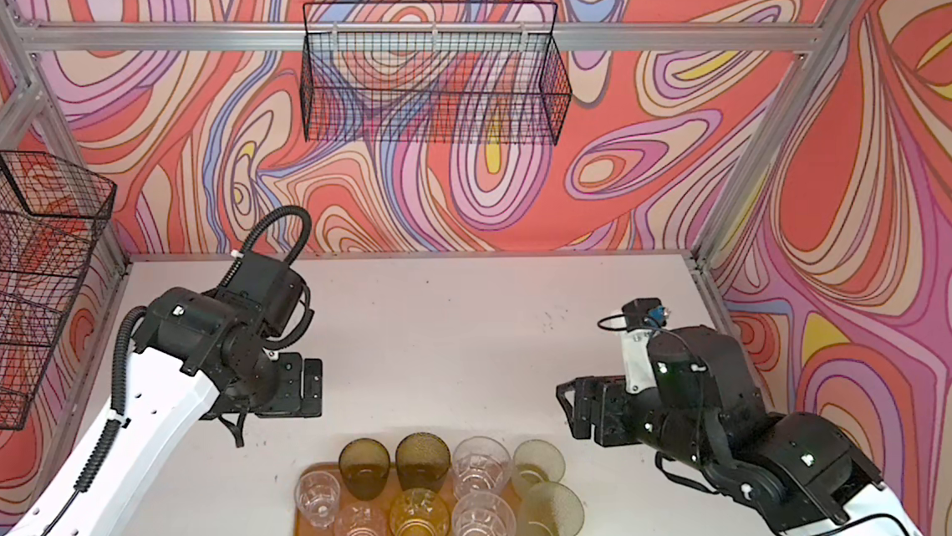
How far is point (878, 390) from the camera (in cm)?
82.5
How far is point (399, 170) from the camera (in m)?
1.12
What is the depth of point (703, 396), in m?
0.50
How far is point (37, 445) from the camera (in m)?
0.99
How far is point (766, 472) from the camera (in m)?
0.46
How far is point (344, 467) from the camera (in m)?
0.88
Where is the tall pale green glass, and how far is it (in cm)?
(549, 517), 87.6 cm
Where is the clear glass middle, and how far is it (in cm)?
(478, 460), 90.5 cm
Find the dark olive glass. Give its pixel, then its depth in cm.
(421, 459), 90.7 cm
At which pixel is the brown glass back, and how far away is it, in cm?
(366, 466), 90.3 cm
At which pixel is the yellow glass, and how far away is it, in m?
(420, 520), 0.879 m
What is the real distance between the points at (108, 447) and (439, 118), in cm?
81.5
